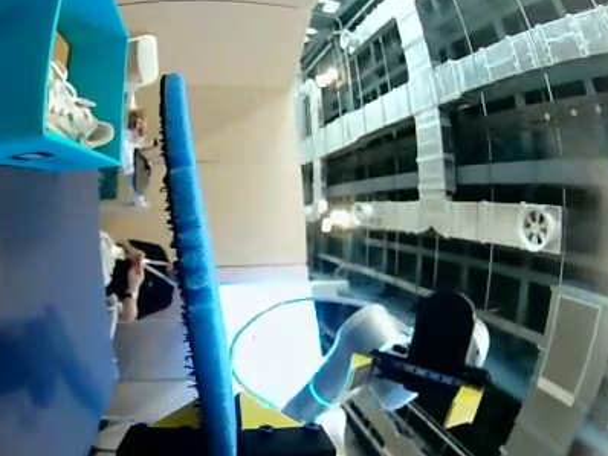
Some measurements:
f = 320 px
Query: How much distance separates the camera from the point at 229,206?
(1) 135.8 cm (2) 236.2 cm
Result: 2
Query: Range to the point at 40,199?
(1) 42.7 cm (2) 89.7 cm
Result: 1
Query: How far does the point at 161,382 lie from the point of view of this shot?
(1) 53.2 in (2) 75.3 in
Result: 2
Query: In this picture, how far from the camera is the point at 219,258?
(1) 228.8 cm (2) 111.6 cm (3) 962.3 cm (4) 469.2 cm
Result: 1
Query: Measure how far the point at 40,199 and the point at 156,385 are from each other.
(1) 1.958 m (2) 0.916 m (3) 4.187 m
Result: 1
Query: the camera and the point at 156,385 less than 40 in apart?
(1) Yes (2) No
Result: 2
